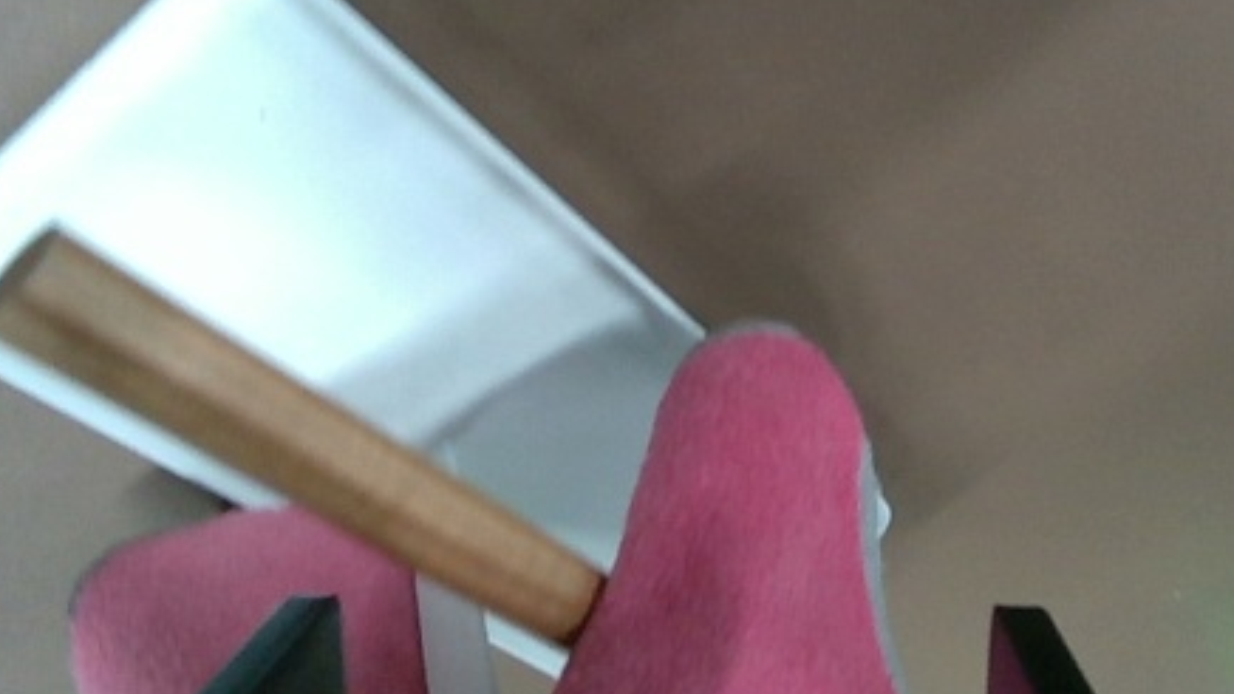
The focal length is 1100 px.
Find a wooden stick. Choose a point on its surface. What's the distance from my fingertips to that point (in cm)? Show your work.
Where the fingertips would meet: at (667, 667), depth: about 16.4 cm
Wooden stick: at (278, 412), depth: about 14.4 cm
Ahead = object depth - fingertip depth = 14.4 - 16.4 = -2.0 cm
Right of the fingertips: about -5.0 cm
Down from the fingertips: about -4.1 cm
Distance = sqrt(ahead^2 + right^2 + down^2) = sqrt((-2.0)^2 + (-5.0)^2 + (-4.1)^2) = 6.8 cm
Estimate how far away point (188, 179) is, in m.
0.225
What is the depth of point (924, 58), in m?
0.265
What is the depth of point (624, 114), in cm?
24.9
